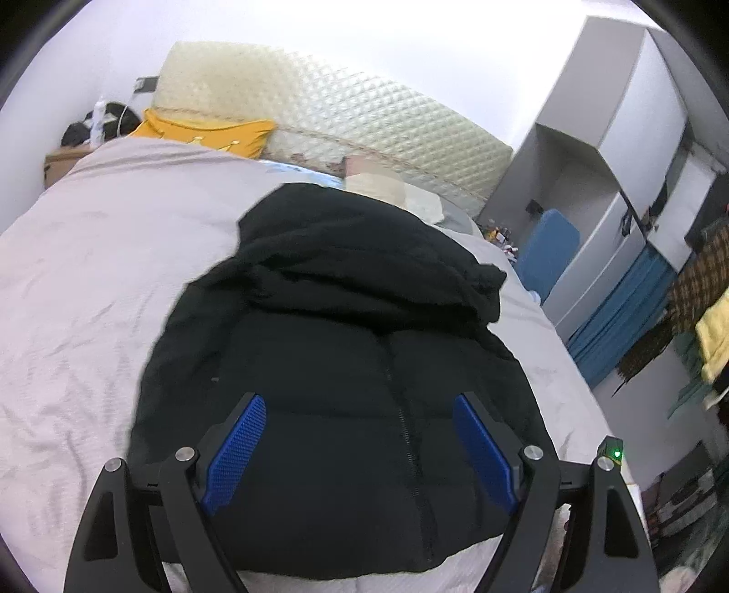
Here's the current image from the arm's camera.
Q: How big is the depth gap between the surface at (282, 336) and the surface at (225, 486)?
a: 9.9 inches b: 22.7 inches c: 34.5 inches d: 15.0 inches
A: a: 9.9 inches
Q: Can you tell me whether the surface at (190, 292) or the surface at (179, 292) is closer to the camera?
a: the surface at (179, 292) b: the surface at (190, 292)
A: b: the surface at (190, 292)
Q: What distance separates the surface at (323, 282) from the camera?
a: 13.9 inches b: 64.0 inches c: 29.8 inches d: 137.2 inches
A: a: 13.9 inches
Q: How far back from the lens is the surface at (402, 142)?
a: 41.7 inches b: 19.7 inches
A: a: 41.7 inches
